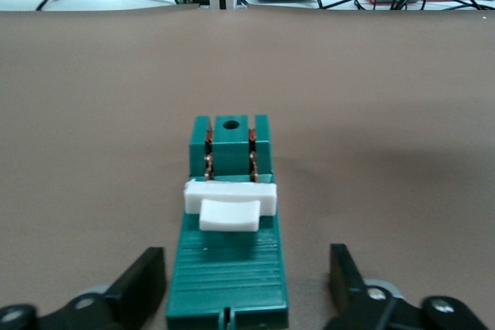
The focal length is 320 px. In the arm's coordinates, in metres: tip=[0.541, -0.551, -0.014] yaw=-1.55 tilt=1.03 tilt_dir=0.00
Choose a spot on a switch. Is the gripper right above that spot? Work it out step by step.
Switch: pixel (229, 262)
Spot straight below the gripper: (248, 255)
Error right in the picture: about -0.005 m
Error up in the picture: about -0.028 m
Picture right, in the arm's axes = (cos(yaw), sin(yaw)) = (cos(-1.55), sin(-1.55)) = (0.021, -1.000)
Picture up, in the arm's axes = (-sin(yaw), cos(yaw)) = (1.000, 0.021)
Move = error right * picture right + error up * picture up = -0.005 * (0.021, -1.000) + (-0.028) * (1.000, 0.021) = (-0.028, 0.004) m
Goal = tip + move = (0.541, -0.551) + (-0.028, 0.004) = (0.513, -0.547) m
Distance to move = sqrt((-0.028)^2 + 0.004^2) = 0.028 m
Lined up (within 0.02 m)? 0.028 >= 0.02, so no
